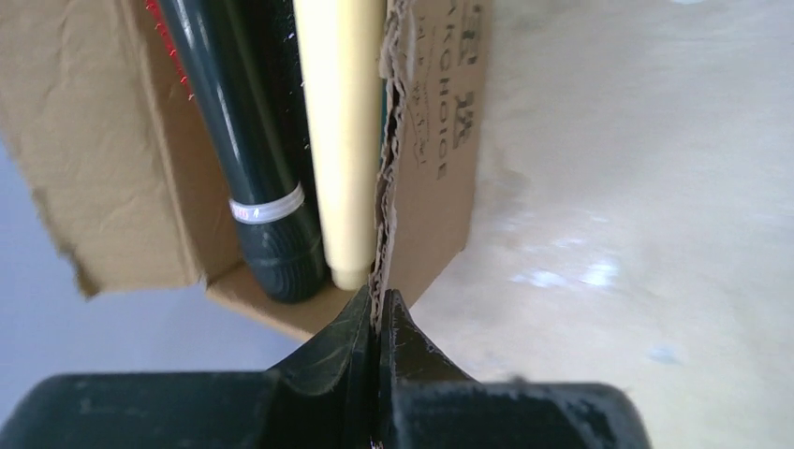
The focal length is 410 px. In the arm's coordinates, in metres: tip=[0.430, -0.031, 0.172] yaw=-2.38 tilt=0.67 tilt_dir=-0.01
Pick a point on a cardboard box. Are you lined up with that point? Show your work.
Cardboard box: at (106, 136)
Going straight down, the gripper lands at: (504, 185)
Gap right in the picture: about -0.157 m
Gap up in the picture: about 0.044 m
Picture right, in the arm's axes = (cos(yaw), sin(yaw)) = (cos(-2.38), sin(-2.38)) = (-0.724, -0.690)
Picture up, in the arm's axes = (-sin(yaw), cos(yaw)) = (0.690, -0.724)
Move = gap right * picture right + gap up * picture up = -0.157 * (-0.724, -0.690) + 0.044 * (0.690, -0.724) = (0.144, 0.076) m
Goal = tip + move = (0.430, -0.031) + (0.144, 0.076) = (0.574, 0.045) m
Length of the move = sqrt(0.144^2 + 0.076^2) = 0.163 m
Lined up (within 0.02 m)? 0.163 >= 0.02, so no
